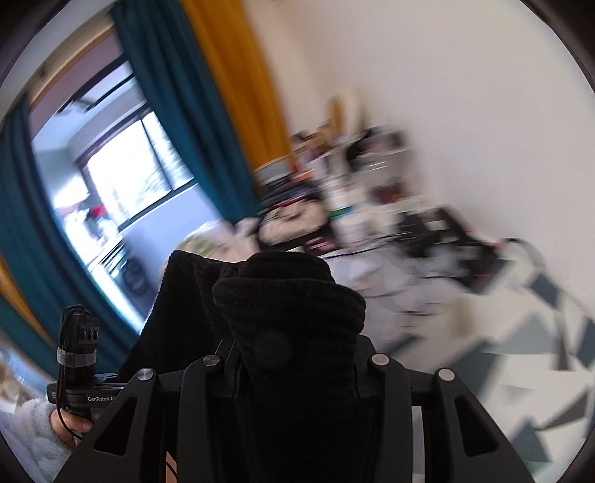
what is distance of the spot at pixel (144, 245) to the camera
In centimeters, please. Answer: Roughly 224.9 cm.
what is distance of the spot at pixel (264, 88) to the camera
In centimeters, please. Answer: Roughly 79.9 cm.
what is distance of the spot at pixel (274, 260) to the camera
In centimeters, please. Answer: Roughly 8.5 cm.
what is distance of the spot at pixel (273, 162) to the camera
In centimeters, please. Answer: Roughly 98.3 cm.
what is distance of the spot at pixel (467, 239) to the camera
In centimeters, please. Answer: Roughly 42.3 cm.
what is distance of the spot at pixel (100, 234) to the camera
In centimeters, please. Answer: Roughly 200.7 cm.
